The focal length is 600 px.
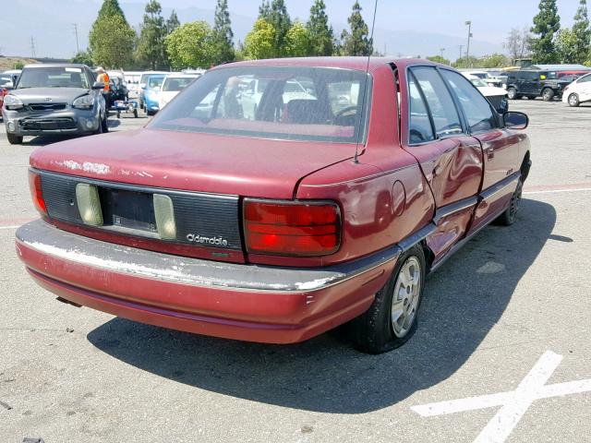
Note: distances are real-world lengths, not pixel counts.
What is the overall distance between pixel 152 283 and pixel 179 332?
0.98m

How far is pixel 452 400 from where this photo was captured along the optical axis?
2861 millimetres

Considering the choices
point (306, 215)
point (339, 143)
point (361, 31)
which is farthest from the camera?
point (361, 31)

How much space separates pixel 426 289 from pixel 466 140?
1085 mm

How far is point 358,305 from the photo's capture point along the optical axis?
2.84m

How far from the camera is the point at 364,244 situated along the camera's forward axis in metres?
2.74

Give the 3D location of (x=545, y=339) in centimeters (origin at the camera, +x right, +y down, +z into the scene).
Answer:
(148, 70, 354)

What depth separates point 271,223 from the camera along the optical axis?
2.54 metres

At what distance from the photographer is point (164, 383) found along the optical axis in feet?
9.82

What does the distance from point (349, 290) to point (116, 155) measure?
1.29 meters

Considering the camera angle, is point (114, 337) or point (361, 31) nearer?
point (114, 337)

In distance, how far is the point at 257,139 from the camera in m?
3.22

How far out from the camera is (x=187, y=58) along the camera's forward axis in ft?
254

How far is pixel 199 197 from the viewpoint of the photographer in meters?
2.58

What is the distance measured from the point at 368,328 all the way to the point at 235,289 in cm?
93

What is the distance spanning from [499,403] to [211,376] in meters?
1.41

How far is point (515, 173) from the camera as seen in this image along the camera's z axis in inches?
223

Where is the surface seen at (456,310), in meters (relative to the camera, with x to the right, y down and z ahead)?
(1.05, 0.58, 3.92)

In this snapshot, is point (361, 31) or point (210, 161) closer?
point (210, 161)

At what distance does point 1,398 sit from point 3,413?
147 millimetres

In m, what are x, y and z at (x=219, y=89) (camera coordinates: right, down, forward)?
(-0.49, -0.85, 3.85)

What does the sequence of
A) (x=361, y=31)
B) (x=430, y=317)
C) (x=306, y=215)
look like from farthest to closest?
1. (x=361, y=31)
2. (x=430, y=317)
3. (x=306, y=215)

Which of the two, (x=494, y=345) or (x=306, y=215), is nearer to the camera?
(x=306, y=215)
